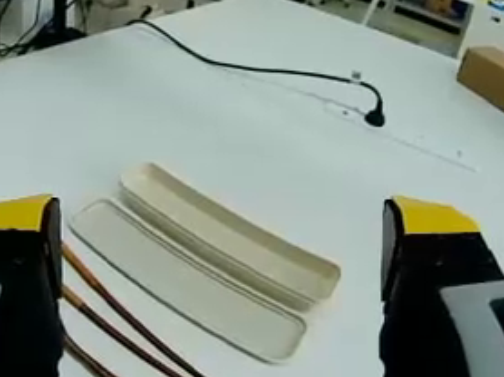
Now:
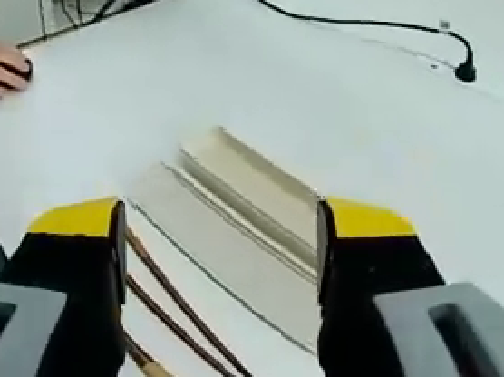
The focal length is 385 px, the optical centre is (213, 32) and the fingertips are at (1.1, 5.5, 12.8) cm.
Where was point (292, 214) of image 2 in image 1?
[236, 246]
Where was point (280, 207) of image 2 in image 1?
[223, 239]
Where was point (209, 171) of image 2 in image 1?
[151, 206]
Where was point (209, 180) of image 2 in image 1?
[152, 215]
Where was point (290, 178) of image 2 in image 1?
[227, 211]
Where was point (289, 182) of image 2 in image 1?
[225, 215]
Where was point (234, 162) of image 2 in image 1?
[170, 197]
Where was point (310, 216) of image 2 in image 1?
[254, 246]
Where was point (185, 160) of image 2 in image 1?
[126, 195]
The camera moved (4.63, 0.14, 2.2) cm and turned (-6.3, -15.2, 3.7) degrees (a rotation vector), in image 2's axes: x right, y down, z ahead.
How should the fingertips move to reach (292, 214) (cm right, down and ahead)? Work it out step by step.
Match in image 1: (236, 246)
Lens distortion: too large to triangulate
Estimated depth ≈ 30.9 cm
Right of the camera ≈ 7.0 cm
Down from the camera ≈ 16.2 cm
Offset = (right, down, depth) − fingertips = (7.0, 16.2, 30.9) − (1.1, 5.5, 12.8) = (5.9, 10.7, 18.1) cm
Between the fingers? no
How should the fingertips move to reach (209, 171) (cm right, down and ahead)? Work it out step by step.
Match in image 1: (151, 206)
Lens distortion: too large to triangulate
Estimated depth ≈ 34.5 cm
Right of the camera ≈ -0.4 cm
Down from the camera ≈ 13.1 cm
Offset = (right, down, depth) − fingertips = (-0.4, 13.1, 34.5) − (1.1, 5.5, 12.8) = (-1.5, 7.6, 21.7) cm
Between the fingers? no
